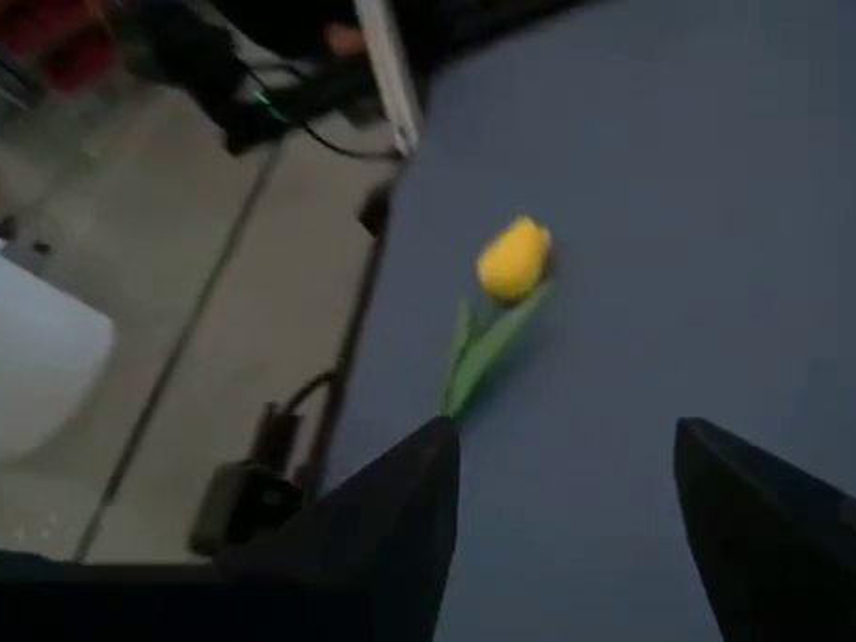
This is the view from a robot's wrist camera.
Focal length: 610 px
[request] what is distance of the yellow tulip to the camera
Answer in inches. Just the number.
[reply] 13.0
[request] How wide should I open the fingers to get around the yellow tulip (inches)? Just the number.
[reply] 2.0
